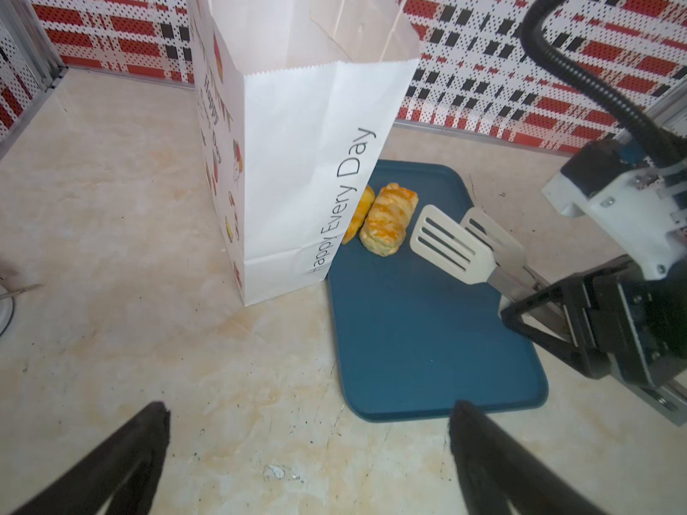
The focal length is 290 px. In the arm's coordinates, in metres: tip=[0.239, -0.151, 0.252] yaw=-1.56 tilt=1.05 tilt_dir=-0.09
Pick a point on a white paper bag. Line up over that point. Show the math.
White paper bag: pixel (341, 88)
Where the gripper would land: (266, 444)
Gap right in the picture ≈ 0.018 m
Gap up in the picture ≈ 0.153 m
Picture right, in the arm's axes = (cos(yaw), sin(yaw)) = (cos(-1.56), sin(-1.56)) = (0.011, -1.000)
Picture up, in the arm's axes = (-sin(yaw), cos(yaw)) = (1.000, 0.011)
Move = gap right × picture right + gap up × picture up = 0.018 × (0.011, -1.000) + 0.153 × (1.000, 0.011) = (0.153, -0.016) m
Target = tip + move = (0.239, -0.151) + (0.153, -0.016) = (0.392, -0.167) m
Length of the move = √(0.153² + (-0.016)²) = 0.154 m
Lined up to begin with (within 0.02 m)? 0.154 ≥ 0.02, so no
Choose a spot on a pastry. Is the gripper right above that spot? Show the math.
Pastry: pixel (386, 220)
Where the gripper would land: (266, 444)
Gap right in the picture ≈ 0.146 m
Gap up in the picture ≈ 0.244 m
Picture right, in the arm's axes = (cos(yaw), sin(yaw)) = (cos(-1.56), sin(-1.56)) = (0.011, -1.000)
Picture up, in the arm's axes = (-sin(yaw), cos(yaw)) = (1.000, 0.011)
Move = gap right × picture right + gap up × picture up = 0.146 × (0.011, -1.000) + 0.244 × (1.000, 0.011) = (0.246, -0.143) m
Target = tip + move = (0.239, -0.151) + (0.246, -0.143) = (0.485, -0.294) m
Length of the move = √(0.246² + (-0.143)²) = 0.285 m
Lined up (within 0.02 m)? 0.285 ≥ 0.02, so no
